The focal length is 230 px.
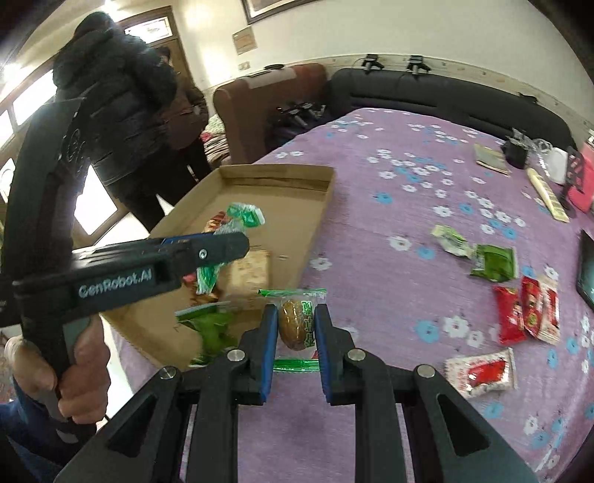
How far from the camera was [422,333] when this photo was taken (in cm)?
16.6

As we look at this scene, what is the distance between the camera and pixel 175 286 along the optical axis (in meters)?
0.091

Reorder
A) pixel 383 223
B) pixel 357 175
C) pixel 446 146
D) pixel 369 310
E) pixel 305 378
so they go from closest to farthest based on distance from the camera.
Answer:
pixel 305 378
pixel 369 310
pixel 383 223
pixel 357 175
pixel 446 146

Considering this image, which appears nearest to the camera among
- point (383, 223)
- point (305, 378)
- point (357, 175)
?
point (305, 378)

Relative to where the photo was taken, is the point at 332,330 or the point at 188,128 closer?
the point at 332,330

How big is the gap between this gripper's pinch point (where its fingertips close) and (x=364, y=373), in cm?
6.6

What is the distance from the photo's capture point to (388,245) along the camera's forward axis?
23.9 cm

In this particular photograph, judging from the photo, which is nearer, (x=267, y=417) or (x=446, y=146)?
(x=267, y=417)

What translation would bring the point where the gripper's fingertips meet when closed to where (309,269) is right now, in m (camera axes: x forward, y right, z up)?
(0.108, 0.012, 0.017)

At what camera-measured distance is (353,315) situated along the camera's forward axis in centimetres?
19.3

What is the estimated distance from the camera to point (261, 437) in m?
0.131

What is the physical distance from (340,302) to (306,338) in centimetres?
10.2

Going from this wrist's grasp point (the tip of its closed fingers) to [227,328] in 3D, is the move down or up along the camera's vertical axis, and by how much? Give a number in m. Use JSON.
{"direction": "down", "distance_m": 0.027}

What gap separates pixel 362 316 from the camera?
0.626ft

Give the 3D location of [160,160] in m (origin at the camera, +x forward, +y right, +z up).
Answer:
(0.688, -0.501, 0.335)

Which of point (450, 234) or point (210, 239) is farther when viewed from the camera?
point (450, 234)

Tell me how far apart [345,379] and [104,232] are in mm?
3150

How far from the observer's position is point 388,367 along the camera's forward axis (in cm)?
7.3

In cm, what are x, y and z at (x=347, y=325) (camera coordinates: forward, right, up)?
(18.8, 4.4, -6.4)

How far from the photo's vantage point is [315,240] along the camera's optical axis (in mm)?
260

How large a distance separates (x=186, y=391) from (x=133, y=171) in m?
0.841

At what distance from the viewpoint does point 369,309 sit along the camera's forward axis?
0.194m

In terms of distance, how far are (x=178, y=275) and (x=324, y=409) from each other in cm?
14.0

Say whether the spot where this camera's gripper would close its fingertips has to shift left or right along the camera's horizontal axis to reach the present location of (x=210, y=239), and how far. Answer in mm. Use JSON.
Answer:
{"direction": "left", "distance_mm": 53}

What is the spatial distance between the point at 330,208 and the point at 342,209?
0.049 feet

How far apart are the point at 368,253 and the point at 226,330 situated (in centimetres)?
16.1

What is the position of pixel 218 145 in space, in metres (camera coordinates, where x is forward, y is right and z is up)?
(1.769, -0.682, 0.932)
